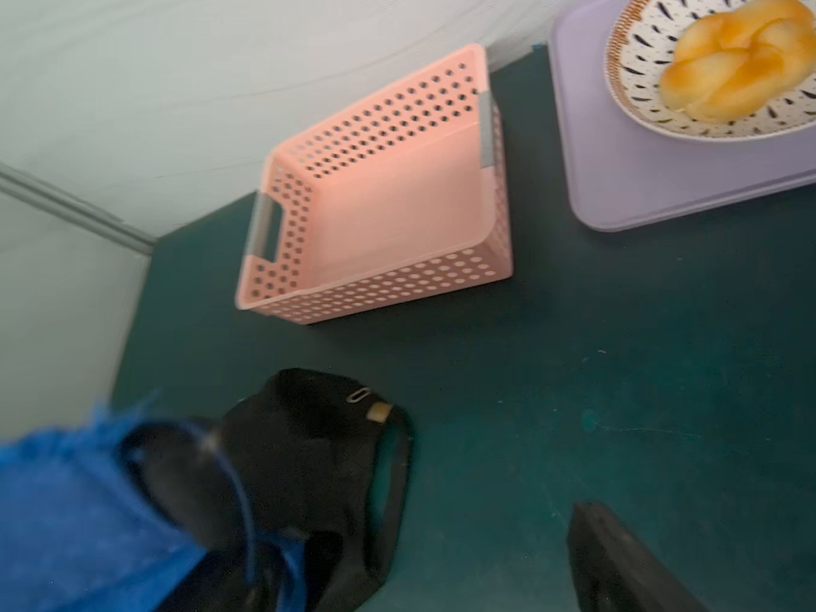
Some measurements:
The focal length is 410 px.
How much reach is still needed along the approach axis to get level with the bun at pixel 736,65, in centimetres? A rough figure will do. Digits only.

29

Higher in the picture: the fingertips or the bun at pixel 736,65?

the bun at pixel 736,65

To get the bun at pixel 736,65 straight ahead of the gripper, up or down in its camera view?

up

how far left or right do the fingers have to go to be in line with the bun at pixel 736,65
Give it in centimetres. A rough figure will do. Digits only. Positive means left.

-24

